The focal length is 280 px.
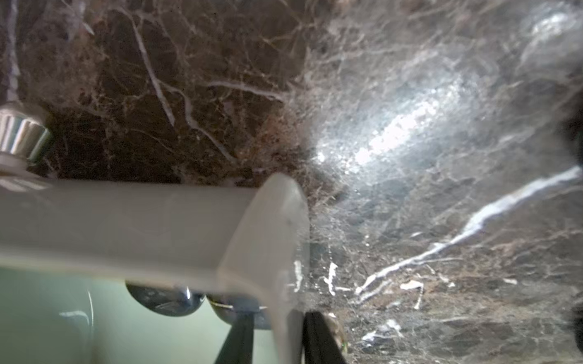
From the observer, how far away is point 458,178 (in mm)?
131

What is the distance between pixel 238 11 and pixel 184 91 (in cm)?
4.2

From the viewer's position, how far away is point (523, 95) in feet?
0.345

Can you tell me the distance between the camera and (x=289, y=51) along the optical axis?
0.105m

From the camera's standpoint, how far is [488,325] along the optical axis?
0.205m

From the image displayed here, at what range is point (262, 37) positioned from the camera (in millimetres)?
103

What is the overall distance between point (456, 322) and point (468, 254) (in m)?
0.074

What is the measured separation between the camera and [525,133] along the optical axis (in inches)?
4.49

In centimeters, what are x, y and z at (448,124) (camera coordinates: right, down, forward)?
(6.2, -2.2, 11.5)

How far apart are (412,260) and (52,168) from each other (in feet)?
0.750

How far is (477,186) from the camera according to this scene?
133 mm

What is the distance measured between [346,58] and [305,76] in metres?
0.017

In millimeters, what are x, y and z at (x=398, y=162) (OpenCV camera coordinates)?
(48, -9, 130)

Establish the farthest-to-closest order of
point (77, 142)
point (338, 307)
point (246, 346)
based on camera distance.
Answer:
point (338, 307)
point (77, 142)
point (246, 346)

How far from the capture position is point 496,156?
12.2 cm

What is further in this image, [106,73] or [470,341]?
[470,341]

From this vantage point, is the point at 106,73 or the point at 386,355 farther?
the point at 386,355

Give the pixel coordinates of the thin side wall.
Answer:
[279, 266]
